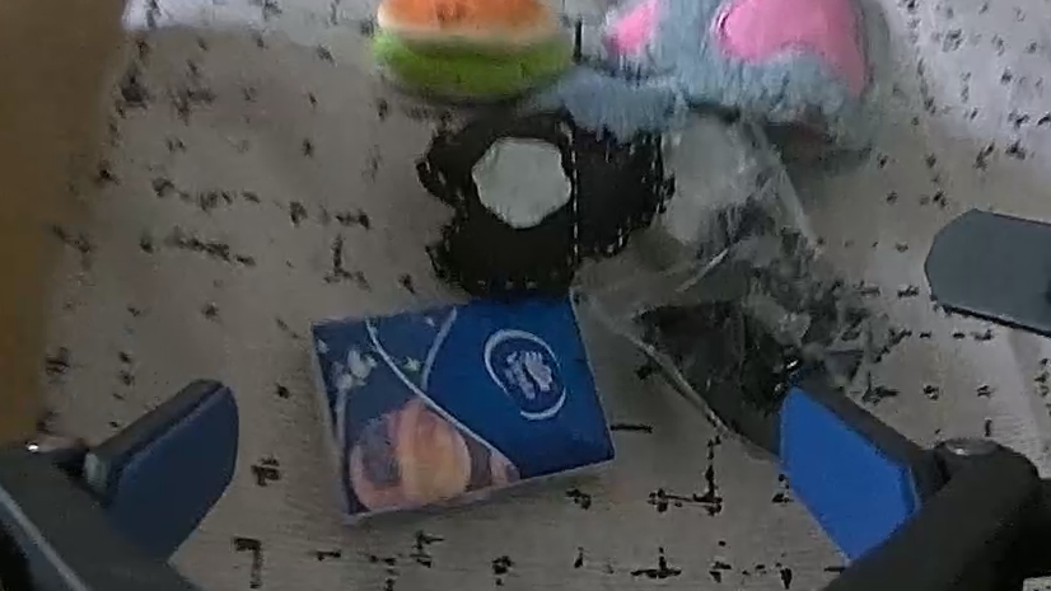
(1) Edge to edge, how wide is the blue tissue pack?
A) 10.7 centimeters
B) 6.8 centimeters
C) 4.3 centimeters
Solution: B
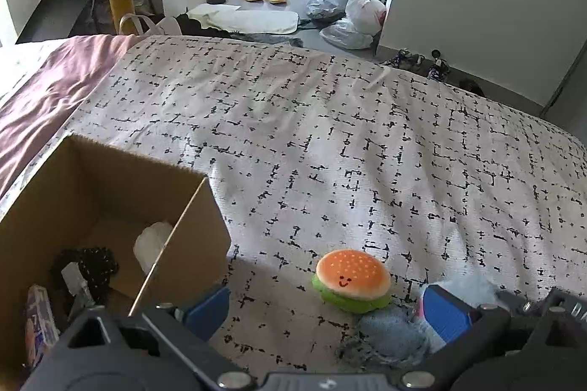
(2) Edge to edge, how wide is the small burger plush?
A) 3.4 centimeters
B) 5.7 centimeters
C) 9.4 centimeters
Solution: B
